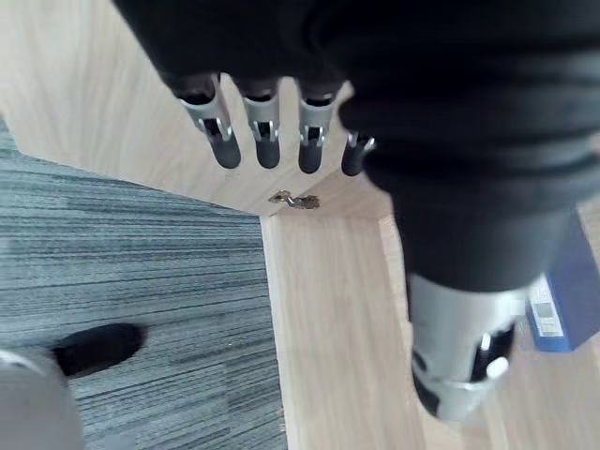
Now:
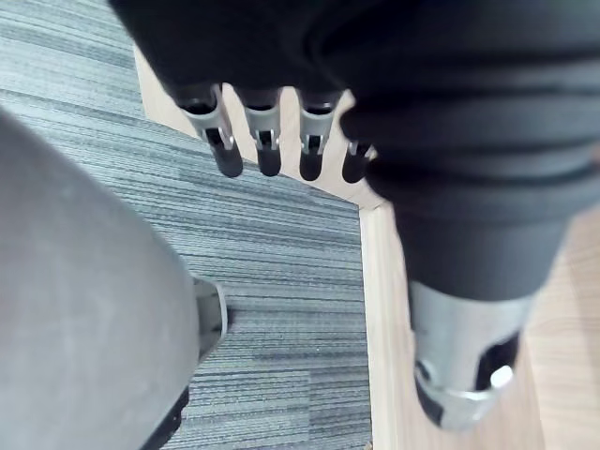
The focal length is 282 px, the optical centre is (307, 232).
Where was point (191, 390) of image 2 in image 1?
[113, 403]
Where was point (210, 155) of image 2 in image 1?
[98, 179]
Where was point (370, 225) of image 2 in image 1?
[269, 229]
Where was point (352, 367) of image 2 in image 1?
[262, 352]
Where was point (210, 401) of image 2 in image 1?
[134, 409]
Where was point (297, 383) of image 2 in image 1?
[214, 376]
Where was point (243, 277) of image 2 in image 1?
[150, 294]
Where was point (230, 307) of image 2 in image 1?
[141, 324]
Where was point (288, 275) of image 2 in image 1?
[196, 285]
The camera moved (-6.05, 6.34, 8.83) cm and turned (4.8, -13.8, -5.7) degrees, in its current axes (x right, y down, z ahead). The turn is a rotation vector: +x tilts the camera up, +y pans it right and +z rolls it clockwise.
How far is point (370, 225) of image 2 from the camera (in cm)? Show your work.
In image 1: (269, 229)
Lens distortion: small
With the camera's turn undone = (269, 229) rotated by (-4.8, 13.8, 5.7) degrees = (336, 252)
Parallax in x = 336 - 370 = -34 px
Pixels from centre = 336 - 307 = 29 px
Depth = (focal length × move right - pixels from centre × move ahead) / parallax = (282 × (-6.05) - 29 × 8.83) / (-34) = (-1706.1 - 256.07) / (-34) = -1962.17 / (-34) = 57.7 cm
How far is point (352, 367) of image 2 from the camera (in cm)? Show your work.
In image 1: (262, 352)
Lens distortion: small
With the camera's turn undone = (262, 352) rotated by (-4.8, 13.8, 5.7) degrees = (317, 377)
Parallax in x = 317 - 352 = -35 px
Pixels from centre = 317 - 307 = 10 px
Depth = (focal length × move right - pixels from centre × move ahead) / parallax = (282 × (-6.05) - 10 × 8.83) / (-35) = (-1706.1 - 88.3) / (-35) = -1794.4 / (-35) = 51.3 cm
